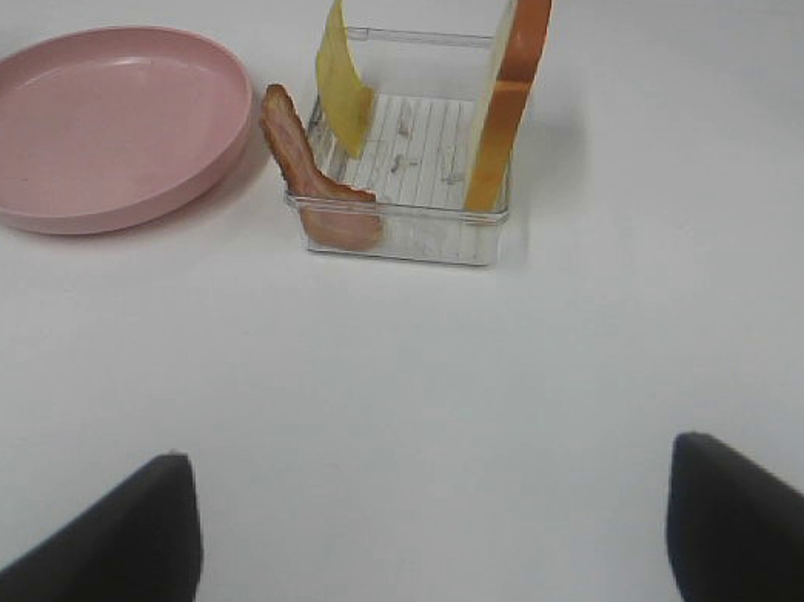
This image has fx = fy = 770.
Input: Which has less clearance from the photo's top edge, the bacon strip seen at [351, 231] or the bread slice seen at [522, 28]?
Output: the bread slice
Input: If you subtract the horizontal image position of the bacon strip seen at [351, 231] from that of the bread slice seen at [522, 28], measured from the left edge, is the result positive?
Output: yes
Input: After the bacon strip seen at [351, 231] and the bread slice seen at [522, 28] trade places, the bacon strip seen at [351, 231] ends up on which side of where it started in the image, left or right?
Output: right
